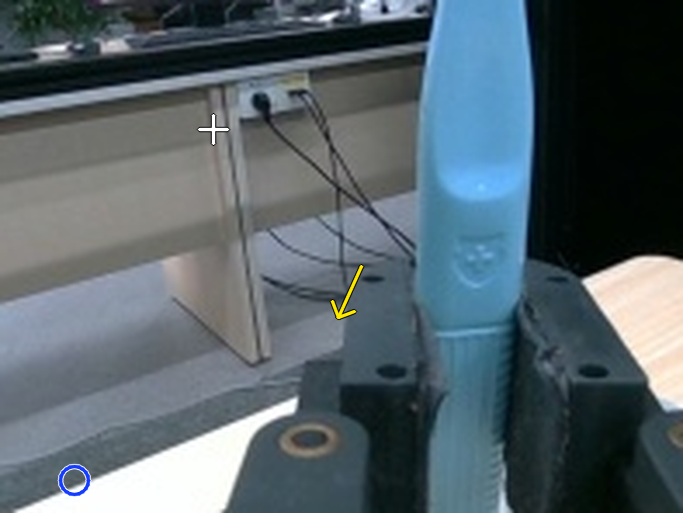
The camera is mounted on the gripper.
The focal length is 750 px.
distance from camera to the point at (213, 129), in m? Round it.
1.6
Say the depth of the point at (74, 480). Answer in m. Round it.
1.5
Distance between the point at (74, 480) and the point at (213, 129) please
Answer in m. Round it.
0.8
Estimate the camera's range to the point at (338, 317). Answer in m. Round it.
2.0
